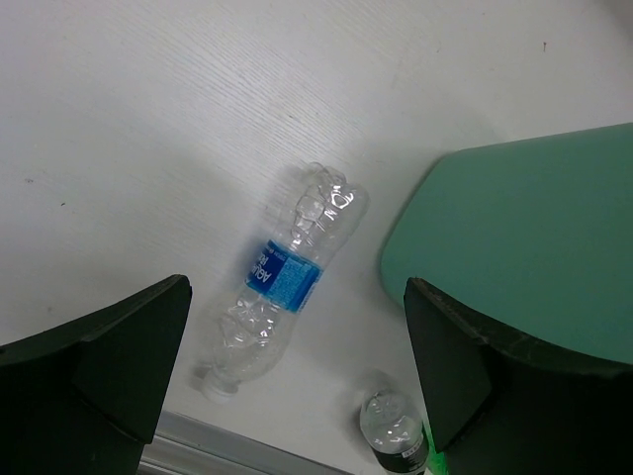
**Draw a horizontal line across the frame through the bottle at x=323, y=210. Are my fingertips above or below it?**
below

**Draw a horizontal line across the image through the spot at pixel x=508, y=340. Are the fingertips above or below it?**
above

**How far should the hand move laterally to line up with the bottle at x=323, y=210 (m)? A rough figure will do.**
right 0.02

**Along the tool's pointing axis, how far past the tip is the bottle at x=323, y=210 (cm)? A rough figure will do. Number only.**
18

